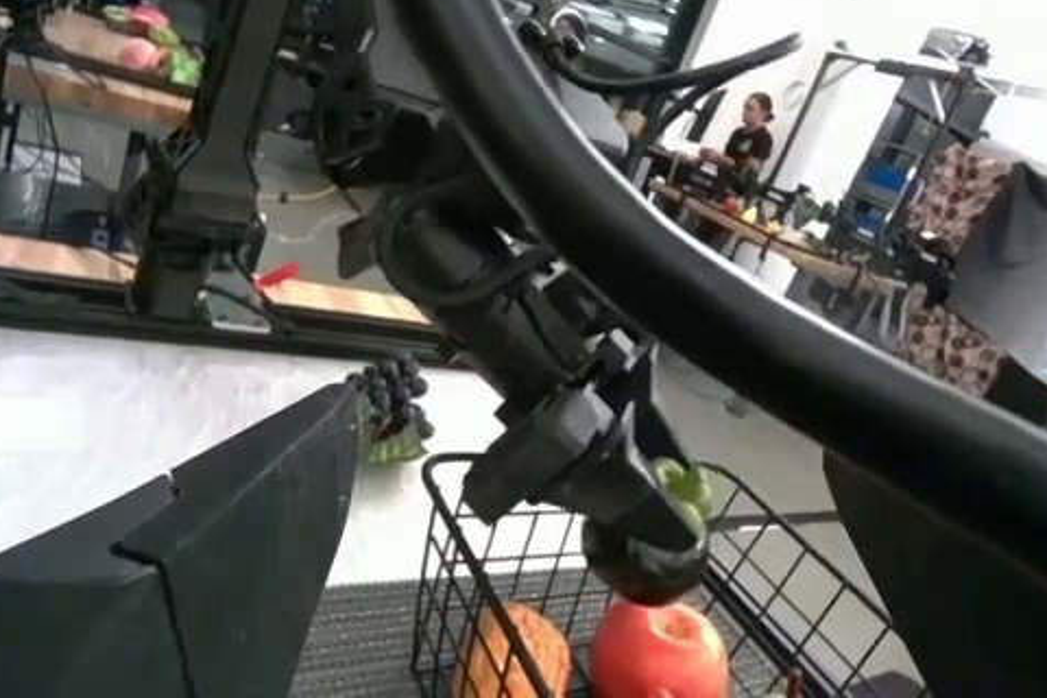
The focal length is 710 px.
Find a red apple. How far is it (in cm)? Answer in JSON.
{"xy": [657, 644], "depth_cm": 37.3}
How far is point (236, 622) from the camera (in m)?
0.070
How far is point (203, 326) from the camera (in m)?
0.612
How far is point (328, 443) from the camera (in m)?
0.091
